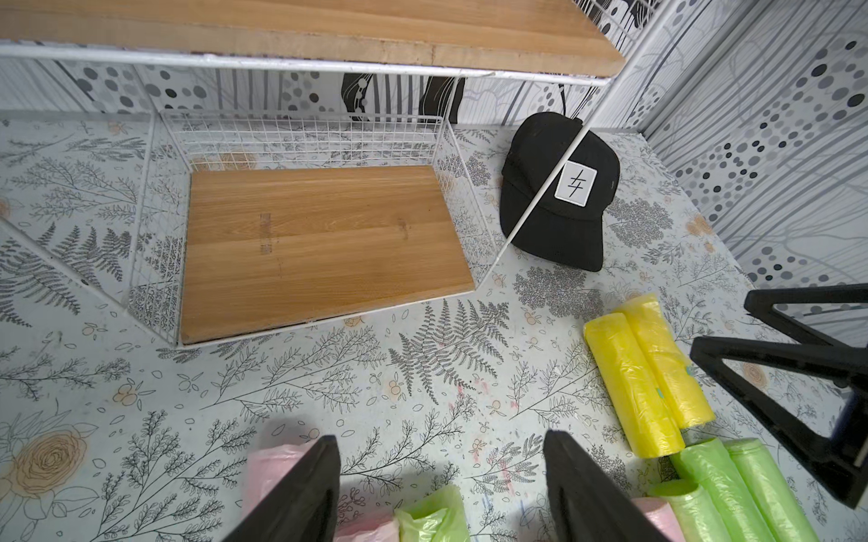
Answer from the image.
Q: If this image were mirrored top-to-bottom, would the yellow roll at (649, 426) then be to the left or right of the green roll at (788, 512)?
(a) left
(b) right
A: a
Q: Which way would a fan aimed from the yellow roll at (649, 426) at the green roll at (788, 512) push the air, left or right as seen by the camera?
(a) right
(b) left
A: a
